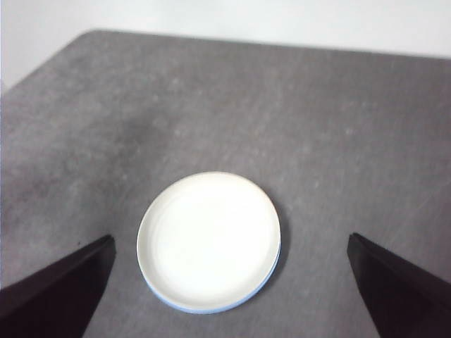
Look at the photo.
> can u tell if the white plate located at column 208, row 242 is left or right of gripper
Left
